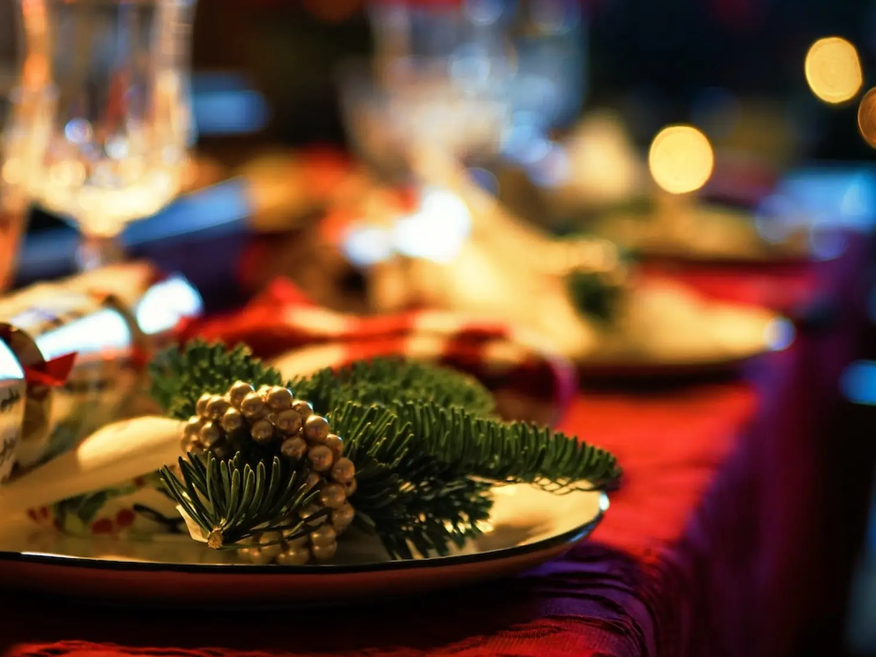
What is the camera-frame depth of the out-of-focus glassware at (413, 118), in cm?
162.8
